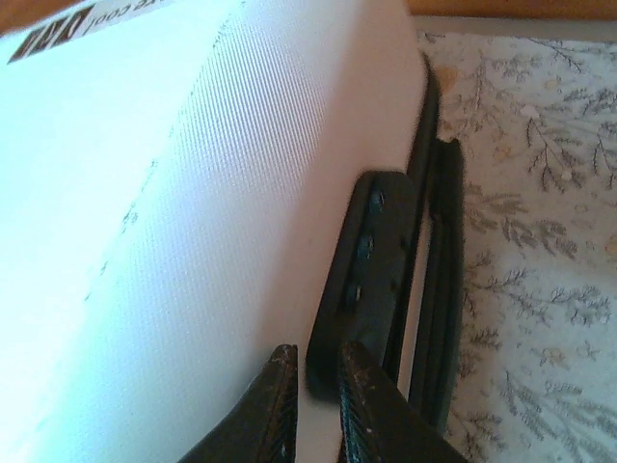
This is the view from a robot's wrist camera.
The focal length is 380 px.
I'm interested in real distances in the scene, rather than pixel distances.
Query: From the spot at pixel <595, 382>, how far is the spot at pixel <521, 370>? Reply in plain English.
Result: The Euclidean distance from the spot at pixel <595, 382> to the spot at pixel <521, 370> measures 34 millimetres.
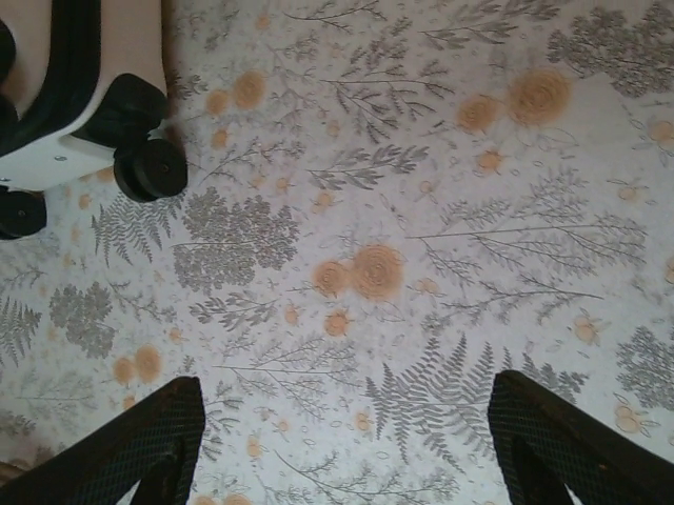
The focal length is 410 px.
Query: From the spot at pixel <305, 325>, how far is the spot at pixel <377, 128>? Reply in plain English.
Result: The Euclidean distance from the spot at pixel <305, 325> to the spot at pixel <377, 128> measures 177 millimetres.
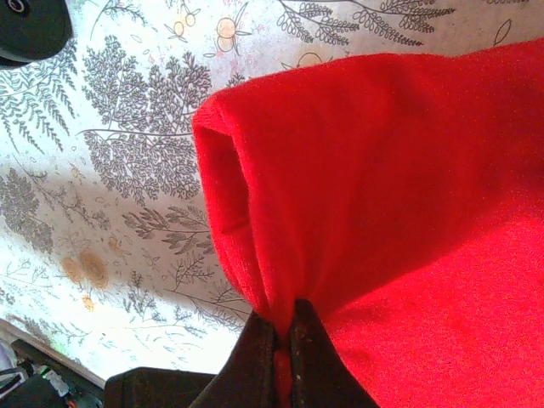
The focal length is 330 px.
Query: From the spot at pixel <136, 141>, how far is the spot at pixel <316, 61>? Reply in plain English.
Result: The Euclidean distance from the spot at pixel <136, 141> to the spot at pixel <316, 61> measures 132 millimetres.
